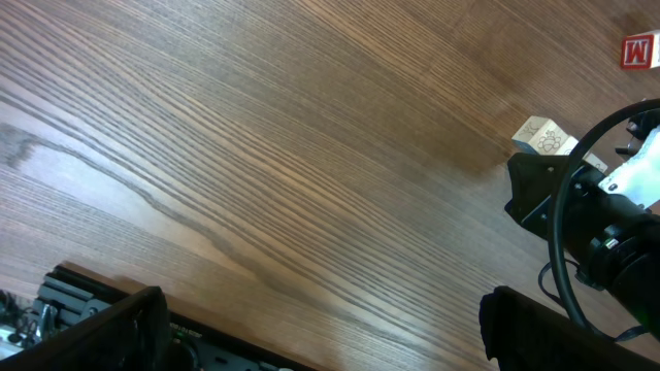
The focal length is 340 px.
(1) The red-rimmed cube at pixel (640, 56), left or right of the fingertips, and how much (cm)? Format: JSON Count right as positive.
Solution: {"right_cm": 29.5}
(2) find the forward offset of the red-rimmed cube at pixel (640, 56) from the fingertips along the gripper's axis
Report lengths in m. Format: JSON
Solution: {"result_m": 0.267}
